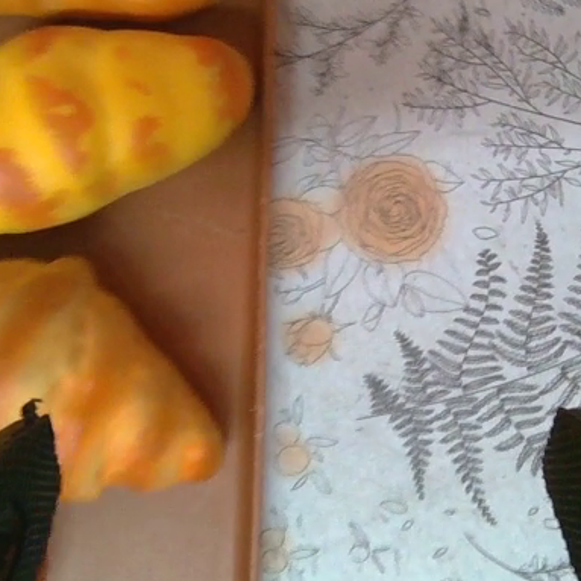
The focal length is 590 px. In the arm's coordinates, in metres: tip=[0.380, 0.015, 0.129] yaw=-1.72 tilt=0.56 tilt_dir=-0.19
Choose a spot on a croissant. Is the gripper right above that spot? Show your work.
Croissant: pixel (2, 361)
Going straight down, the gripper lands at: (294, 361)
Error right in the picture ≈ -0.082 m
Error up in the picture ≈ 0.007 m
Picture right, in the arm's axes = (cos(yaw), sin(yaw)) = (cos(-1.72), sin(-1.72)) = (-0.149, -0.989)
Picture up, in the arm's axes = (-sin(yaw), cos(yaw)) = (0.989, -0.149)
Move = error right × picture right + error up × picture up = -0.082 × (-0.149, -0.989) + 0.007 × (0.989, -0.149) = (0.019, 0.080) m
Goal = tip + move = (0.380, 0.015) + (0.019, 0.080) = (0.399, 0.095) m
Length of the move = √(0.019² + 0.080²) = 0.082 m
Lined up (within 0.02 m)? 0.082 ≥ 0.02, so no
